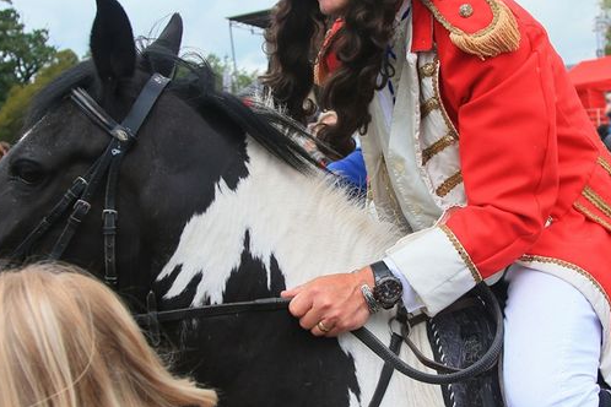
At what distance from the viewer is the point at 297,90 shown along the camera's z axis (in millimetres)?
2390

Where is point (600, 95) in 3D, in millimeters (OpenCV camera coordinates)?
(7091, -2610, 19091)

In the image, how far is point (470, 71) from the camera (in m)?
1.94

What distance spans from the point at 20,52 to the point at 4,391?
219 ft

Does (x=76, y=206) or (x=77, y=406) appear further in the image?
(x=76, y=206)

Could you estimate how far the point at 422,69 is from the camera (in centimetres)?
205

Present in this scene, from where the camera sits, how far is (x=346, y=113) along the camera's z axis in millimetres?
2143

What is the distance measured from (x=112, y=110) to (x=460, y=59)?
2.86ft

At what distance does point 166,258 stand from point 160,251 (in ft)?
0.07

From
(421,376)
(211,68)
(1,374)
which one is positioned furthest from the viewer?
(211,68)

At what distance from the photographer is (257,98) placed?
2326 millimetres

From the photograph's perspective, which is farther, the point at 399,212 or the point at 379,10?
the point at 399,212

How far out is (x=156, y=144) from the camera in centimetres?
202

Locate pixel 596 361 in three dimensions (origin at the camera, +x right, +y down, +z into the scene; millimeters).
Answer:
(712, 385, 1932)

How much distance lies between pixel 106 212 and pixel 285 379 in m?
0.59

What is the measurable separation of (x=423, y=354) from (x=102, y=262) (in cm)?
82

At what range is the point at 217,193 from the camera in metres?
2.02

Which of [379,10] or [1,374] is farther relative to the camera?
[379,10]

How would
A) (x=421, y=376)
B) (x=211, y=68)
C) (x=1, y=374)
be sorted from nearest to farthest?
1. (x=1, y=374)
2. (x=421, y=376)
3. (x=211, y=68)

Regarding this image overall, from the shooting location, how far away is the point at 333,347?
1.98 meters

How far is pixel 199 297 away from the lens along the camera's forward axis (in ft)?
6.56

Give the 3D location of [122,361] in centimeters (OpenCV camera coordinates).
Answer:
(-31, 27, 136)

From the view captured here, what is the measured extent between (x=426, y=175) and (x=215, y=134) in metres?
0.56
